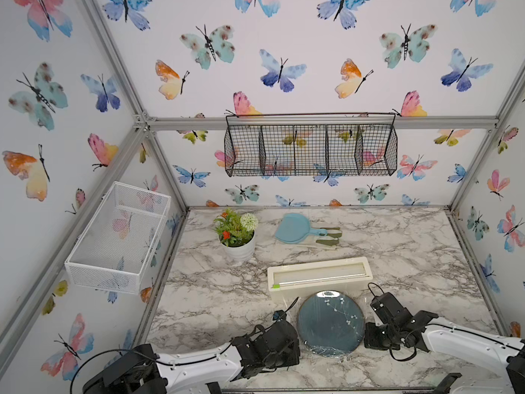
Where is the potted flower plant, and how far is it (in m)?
(236, 233), 0.904 m
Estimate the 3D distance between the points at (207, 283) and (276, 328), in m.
0.442
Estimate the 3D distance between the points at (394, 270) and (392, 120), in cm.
51.6
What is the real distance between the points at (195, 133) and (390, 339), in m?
0.912
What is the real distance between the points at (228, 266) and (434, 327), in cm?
71.8
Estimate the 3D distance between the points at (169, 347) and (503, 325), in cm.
108.5
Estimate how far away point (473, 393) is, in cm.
57.9
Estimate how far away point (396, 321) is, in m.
0.682
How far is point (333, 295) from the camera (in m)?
0.945
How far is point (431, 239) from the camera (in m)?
1.129
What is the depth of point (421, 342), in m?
0.619
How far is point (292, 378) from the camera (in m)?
0.810
